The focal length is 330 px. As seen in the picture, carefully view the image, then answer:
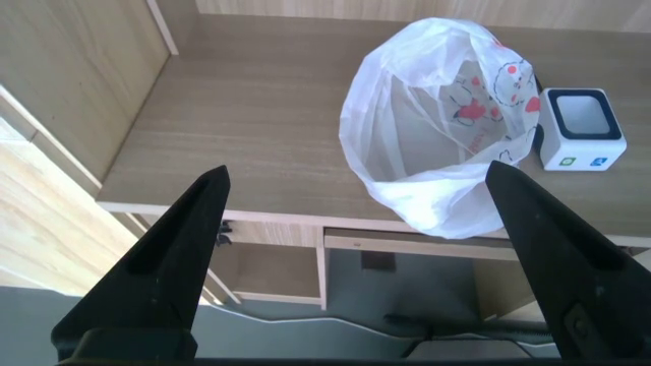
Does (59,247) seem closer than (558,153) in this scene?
No

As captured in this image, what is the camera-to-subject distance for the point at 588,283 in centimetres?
8.0

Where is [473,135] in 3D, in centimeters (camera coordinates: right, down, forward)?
(23.0, -8.3, 51.4)

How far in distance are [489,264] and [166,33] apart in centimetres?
98.5

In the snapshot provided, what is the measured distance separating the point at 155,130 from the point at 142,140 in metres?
0.024

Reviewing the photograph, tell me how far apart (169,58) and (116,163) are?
239 mm

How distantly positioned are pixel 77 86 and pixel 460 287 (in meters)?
1.082

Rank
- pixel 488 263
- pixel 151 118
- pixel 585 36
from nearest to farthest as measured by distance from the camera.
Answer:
pixel 151 118 < pixel 585 36 < pixel 488 263

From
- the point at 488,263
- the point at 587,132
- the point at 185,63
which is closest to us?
the point at 587,132

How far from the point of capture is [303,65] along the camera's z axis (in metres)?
0.609

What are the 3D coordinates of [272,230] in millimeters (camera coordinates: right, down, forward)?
(-78, 62, 517)

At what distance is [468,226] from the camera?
1.335 ft

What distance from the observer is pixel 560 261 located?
8.9cm

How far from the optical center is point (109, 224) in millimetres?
537

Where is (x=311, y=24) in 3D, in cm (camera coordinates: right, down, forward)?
(-2.3, -33.3, 67.8)

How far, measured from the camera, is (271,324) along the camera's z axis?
101.2 cm

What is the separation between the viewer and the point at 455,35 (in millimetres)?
478

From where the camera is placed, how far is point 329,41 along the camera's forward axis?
0.650 meters

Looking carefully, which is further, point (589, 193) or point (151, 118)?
point (151, 118)

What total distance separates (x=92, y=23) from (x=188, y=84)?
0.533 feet

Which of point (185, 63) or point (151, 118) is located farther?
point (185, 63)

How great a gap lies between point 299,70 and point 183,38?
0.770 ft

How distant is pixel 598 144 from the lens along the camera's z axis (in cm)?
44.7
